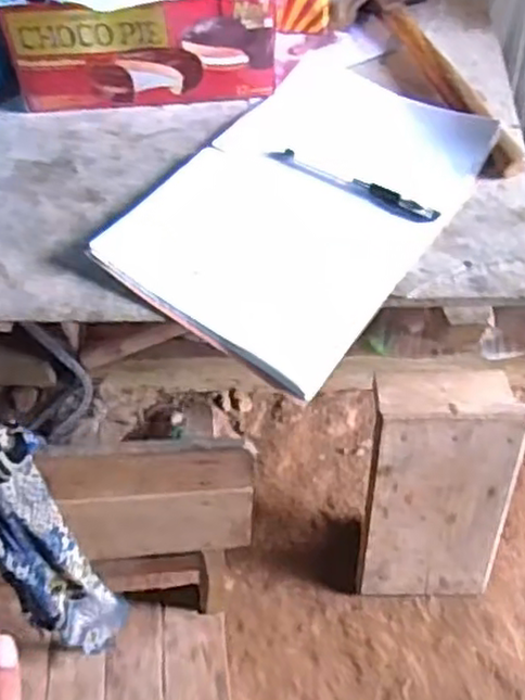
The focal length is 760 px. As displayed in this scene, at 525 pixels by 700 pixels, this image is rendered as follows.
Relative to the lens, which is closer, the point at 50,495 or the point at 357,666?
the point at 50,495

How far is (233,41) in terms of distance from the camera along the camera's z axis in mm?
667

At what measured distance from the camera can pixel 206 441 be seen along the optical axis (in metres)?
0.576

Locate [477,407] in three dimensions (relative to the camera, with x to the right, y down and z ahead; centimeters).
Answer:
(30.0, 8.0, 104.1)

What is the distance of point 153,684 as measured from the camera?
2.741 ft

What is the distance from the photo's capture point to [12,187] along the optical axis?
0.657 metres

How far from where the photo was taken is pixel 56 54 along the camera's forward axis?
0.663 m

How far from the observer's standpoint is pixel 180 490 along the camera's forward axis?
0.619m

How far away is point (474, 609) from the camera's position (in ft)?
4.181

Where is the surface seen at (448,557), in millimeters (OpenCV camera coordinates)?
(303, 337, 1223)

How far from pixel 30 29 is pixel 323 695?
104.3 centimetres

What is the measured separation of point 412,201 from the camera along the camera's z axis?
0.634 meters

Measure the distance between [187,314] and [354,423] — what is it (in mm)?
944

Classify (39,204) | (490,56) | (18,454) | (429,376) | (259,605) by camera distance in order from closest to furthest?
(18,454) → (39,204) → (490,56) → (429,376) → (259,605)

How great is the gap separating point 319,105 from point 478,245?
0.685ft

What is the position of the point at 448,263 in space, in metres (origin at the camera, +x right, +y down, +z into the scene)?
(0.152, -0.071, 0.610)

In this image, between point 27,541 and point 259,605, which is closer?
point 27,541

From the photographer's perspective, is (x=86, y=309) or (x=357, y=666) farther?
(x=357, y=666)

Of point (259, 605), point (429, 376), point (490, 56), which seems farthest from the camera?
point (259, 605)

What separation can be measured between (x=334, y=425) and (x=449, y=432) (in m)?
0.446

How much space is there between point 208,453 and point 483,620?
892mm

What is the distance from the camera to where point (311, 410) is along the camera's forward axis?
4.861 feet

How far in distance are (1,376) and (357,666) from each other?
0.828m
